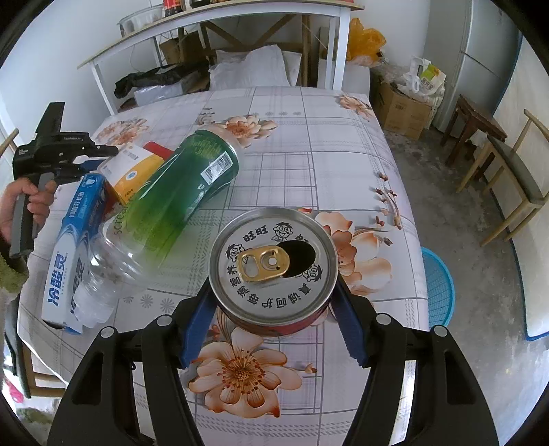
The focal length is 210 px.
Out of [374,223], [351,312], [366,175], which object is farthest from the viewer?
[366,175]

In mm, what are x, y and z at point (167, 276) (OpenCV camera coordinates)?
(-102, 48, 184)

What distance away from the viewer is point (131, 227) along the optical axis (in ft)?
0.458

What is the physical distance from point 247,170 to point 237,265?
0.188 meters

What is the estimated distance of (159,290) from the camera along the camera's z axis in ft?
0.576

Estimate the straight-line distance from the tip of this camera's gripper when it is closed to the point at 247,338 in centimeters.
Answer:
6.2

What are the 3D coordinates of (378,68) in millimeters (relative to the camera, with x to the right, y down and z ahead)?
(768, -1142, 1060)

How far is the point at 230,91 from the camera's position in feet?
1.322

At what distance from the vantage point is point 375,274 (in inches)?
6.86

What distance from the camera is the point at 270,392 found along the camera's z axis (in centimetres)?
12.8

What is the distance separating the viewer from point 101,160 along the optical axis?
0.836 ft

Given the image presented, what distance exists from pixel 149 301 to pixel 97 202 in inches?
5.96

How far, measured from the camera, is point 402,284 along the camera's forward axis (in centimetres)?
16.8

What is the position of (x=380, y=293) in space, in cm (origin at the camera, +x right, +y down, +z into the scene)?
(9.6, 5.9, 16.5)

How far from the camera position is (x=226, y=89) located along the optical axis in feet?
1.350

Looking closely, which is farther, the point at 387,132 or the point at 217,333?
the point at 387,132

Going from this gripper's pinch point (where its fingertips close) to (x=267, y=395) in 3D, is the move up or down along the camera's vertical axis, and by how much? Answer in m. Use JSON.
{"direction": "down", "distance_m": 0.094}

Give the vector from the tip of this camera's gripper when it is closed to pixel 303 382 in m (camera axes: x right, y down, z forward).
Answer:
(0.024, 0.085, 0.002)

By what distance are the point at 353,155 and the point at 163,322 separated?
11.03 inches

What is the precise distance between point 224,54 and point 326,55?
0.721 metres

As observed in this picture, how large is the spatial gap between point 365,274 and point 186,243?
0.177 meters

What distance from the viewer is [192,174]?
17.6 centimetres

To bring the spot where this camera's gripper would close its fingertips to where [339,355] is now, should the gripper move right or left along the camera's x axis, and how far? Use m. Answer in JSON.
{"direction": "right", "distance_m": 0.053}

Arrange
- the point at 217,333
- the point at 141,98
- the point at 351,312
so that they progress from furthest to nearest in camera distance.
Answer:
the point at 141,98
the point at 217,333
the point at 351,312

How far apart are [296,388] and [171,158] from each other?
23.0 centimetres

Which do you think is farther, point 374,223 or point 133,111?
point 133,111

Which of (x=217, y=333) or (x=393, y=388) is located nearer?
(x=393, y=388)
